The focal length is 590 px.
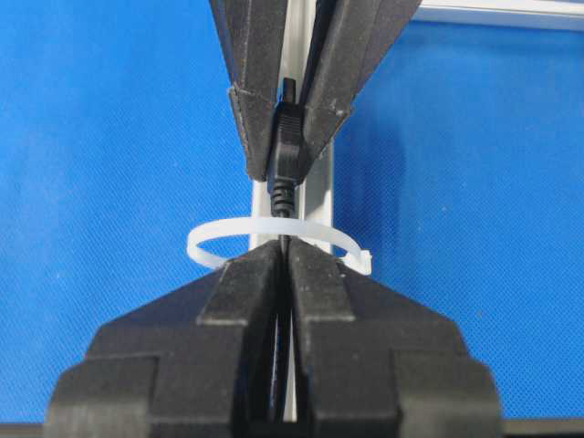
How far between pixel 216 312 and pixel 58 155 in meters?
0.179

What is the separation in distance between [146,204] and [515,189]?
15.5 centimetres

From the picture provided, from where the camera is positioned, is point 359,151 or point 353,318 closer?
point 353,318

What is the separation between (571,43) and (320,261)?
223mm

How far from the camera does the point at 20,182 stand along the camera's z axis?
9.72 inches

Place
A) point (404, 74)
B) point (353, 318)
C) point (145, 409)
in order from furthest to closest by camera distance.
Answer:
point (404, 74), point (353, 318), point (145, 409)

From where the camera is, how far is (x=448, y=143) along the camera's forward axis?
260 mm

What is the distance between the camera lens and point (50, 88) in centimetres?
26.7

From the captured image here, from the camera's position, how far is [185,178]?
0.821 feet

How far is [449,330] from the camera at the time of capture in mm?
92

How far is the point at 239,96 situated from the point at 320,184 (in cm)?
7.5

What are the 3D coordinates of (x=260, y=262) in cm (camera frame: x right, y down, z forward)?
(-0.6, 0.8, 13.3)

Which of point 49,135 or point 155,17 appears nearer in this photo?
point 49,135

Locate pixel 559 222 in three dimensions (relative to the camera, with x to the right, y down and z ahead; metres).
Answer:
(0.113, -0.002, 0.247)

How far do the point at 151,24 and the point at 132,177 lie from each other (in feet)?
0.276

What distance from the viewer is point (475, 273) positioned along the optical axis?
23.6 cm

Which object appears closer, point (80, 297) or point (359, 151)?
point (80, 297)

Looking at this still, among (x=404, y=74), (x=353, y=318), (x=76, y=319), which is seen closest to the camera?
(x=353, y=318)

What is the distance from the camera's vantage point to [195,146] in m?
0.257

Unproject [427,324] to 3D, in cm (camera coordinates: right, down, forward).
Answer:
(2.2, 1.6, 9.5)

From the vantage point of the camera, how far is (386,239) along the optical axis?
9.47 inches

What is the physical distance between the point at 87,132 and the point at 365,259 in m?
0.141

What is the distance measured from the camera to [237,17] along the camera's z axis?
0.136 metres
